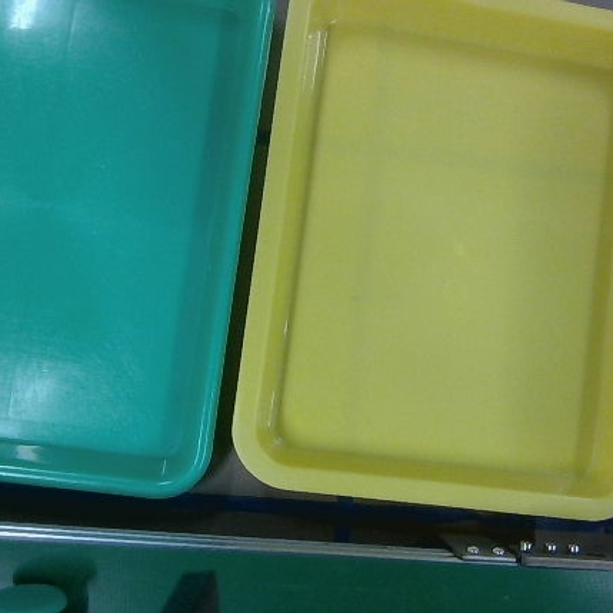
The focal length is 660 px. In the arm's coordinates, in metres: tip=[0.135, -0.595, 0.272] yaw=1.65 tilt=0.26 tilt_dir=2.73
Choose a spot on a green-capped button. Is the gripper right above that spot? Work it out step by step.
Green-capped button: at (17, 607)
Spot straight below the gripper: (339, 486)
Offset right in the image ≈ -0.166 m
Offset up in the image ≈ -0.051 m
Image right, in the arm's axes = (cos(yaw), sin(yaw)) = (cos(1.65), sin(1.65)) = (-0.079, 0.997)
Image up, in the arm's axes = (-sin(yaw), cos(yaw)) = (-0.997, -0.079)
Move = offset right × image right + offset up × image up = -0.166 × (-0.079, 0.997) + (-0.051) × (-0.997, -0.079) = (0.064, -0.161) m
Target = tip + move = (0.135, -0.595) + (0.064, -0.161) = (0.199, -0.756) m
Distance to move = √(0.064² + (-0.161)²) = 0.173 m
Lined up (within 0.02 m)? 0.173 ≥ 0.02, so no
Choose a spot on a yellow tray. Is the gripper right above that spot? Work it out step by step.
Yellow tray: at (453, 327)
Spot straight below the gripper: (339, 486)
Offset right in the image ≈ 0.080 m
Offset up in the image ≈ 0.098 m
Image right, in the arm's axes = (cos(yaw), sin(yaw)) = (cos(1.65), sin(1.65)) = (-0.079, 0.997)
Image up, in the arm's axes = (-sin(yaw), cos(yaw)) = (-0.997, -0.079)
Move = offset right × image right + offset up × image up = 0.080 × (-0.079, 0.997) + 0.098 × (-0.997, -0.079) = (-0.104, 0.072) m
Target = tip + move = (0.135, -0.595) + (-0.104, 0.072) = (0.031, -0.523) m
Distance to move = √((-0.104)² + 0.072²) = 0.126 m
Lined up (within 0.02 m)? 0.126 ≥ 0.02, so no
